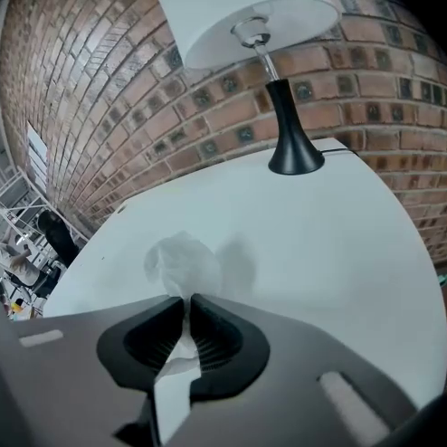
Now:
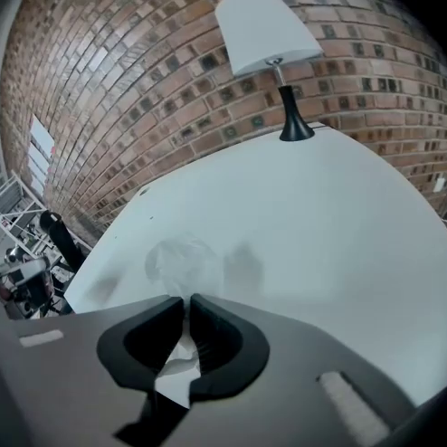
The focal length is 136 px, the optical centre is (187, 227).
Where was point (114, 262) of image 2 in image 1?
[69, 298]
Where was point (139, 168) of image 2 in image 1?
[120, 182]
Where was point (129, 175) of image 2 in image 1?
[113, 187]
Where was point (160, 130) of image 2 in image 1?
[133, 145]
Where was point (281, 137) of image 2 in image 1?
[271, 165]
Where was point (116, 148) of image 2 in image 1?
[97, 160]
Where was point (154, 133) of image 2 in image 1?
[127, 147]
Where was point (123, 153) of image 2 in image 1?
[104, 165]
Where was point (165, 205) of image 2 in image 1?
[117, 246]
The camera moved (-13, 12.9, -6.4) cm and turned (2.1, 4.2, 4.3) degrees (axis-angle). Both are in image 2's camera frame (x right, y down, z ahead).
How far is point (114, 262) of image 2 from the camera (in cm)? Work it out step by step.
Same point in image 1: (69, 298)
Lens distortion: too large to triangulate
Estimated depth: about 29.3 cm
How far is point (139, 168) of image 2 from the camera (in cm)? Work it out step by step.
Same point in image 1: (120, 182)
Lens distortion: too large to triangulate
Estimated depth: about 63.3 cm
